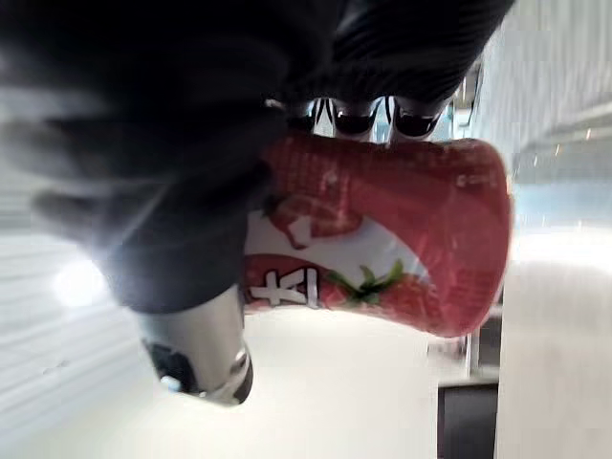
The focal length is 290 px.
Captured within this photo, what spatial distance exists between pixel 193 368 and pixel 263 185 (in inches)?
2.01

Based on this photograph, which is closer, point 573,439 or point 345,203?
point 345,203

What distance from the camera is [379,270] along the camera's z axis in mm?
87

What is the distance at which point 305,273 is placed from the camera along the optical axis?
0.295 ft

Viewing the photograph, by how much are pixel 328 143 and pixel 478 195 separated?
0.046m

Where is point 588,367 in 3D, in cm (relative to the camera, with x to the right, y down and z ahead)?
(26.0, 11.4, 25.4)

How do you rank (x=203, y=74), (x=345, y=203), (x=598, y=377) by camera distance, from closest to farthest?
1. (x=203, y=74)
2. (x=345, y=203)
3. (x=598, y=377)

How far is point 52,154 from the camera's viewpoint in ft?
0.156

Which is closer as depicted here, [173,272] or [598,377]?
[173,272]

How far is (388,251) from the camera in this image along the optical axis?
0.085 metres

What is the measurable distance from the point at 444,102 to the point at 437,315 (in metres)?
0.066

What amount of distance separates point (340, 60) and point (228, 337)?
0.075 m

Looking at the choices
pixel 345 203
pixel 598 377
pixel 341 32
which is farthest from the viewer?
pixel 598 377

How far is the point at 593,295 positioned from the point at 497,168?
269 millimetres

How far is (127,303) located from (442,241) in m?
0.082

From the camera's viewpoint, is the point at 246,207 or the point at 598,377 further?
the point at 598,377

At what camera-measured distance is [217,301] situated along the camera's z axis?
2.75 inches

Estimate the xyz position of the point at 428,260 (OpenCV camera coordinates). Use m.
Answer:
(0.038, 0.006, 0.083)

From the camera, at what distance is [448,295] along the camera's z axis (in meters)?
0.084

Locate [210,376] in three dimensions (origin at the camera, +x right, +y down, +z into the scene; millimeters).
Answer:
(-23, 37, 78)

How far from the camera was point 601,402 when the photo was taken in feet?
0.755

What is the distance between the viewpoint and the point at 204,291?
67mm

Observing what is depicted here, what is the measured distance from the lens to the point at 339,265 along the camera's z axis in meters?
0.088
